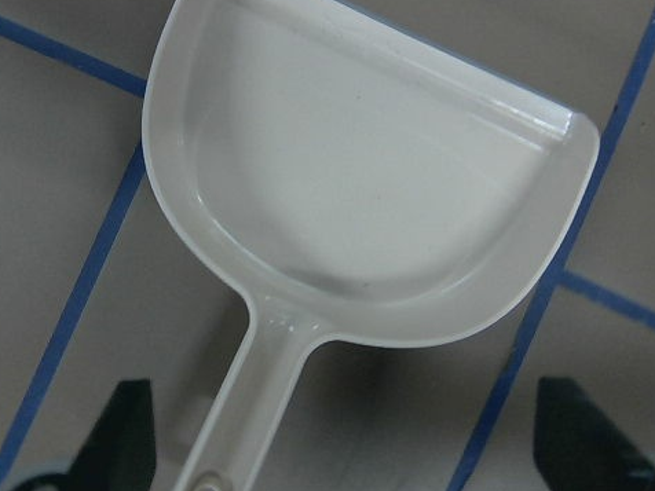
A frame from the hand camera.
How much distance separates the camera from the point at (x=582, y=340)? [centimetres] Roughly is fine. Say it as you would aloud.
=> thirty-eight centimetres
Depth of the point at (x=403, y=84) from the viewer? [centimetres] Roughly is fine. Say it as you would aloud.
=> thirty-six centimetres
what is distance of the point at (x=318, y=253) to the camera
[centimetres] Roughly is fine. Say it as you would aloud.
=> thirty-six centimetres
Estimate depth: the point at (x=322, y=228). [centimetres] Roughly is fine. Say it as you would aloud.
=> thirty-six centimetres
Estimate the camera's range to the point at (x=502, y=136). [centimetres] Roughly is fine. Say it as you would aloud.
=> thirty-seven centimetres
